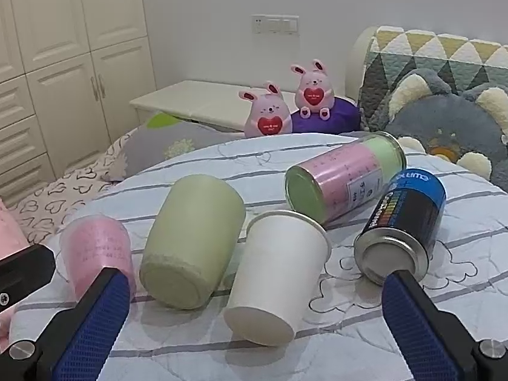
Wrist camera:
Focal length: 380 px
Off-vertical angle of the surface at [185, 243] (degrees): 69 deg
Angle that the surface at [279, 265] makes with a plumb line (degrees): 76 deg
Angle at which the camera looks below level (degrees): 30 deg
